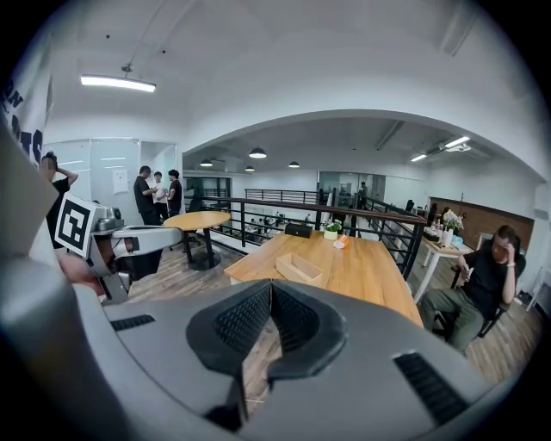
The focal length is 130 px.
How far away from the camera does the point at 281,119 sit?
1557 millimetres

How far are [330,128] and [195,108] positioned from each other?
4.43m

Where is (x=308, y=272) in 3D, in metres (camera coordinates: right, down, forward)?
(0.192, 0.298, 0.659)

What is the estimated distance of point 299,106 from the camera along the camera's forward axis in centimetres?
137.0

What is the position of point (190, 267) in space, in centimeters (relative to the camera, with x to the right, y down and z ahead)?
(-129.0, 78.7, 177.7)

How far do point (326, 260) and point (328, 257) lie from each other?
54 mm

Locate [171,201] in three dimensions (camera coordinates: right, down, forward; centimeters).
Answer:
(-230.4, -34.9, 252.8)

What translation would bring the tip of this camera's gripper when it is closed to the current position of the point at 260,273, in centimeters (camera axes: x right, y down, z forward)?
(-6.3, 26.1, 58.7)

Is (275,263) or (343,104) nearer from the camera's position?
(275,263)

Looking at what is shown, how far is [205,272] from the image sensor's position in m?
1.75

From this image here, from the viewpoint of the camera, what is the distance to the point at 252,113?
67.37 inches

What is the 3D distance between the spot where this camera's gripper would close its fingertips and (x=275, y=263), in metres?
0.72

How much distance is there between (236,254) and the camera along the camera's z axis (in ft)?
7.62

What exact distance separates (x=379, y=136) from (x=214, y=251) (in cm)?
674.1

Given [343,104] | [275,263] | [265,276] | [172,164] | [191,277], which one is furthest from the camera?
[172,164]

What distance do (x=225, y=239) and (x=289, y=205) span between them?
1.68 m

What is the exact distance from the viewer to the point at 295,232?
122.9cm

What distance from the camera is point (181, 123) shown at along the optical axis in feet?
8.26

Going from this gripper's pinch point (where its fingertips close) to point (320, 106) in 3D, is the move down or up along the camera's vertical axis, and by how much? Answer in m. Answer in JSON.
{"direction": "up", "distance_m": 1.398}

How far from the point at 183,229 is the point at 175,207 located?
5.809 feet

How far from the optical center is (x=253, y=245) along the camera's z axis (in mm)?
2421

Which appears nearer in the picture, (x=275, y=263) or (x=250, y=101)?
(x=275, y=263)

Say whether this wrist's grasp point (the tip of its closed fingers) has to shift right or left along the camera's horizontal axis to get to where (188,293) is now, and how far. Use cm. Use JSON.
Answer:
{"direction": "left", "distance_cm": 103.5}

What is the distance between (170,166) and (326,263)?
4.02 metres

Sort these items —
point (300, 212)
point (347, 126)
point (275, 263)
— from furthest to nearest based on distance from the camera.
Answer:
point (300, 212) → point (347, 126) → point (275, 263)

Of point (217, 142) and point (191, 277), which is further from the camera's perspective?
point (217, 142)

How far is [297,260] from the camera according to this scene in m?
0.73
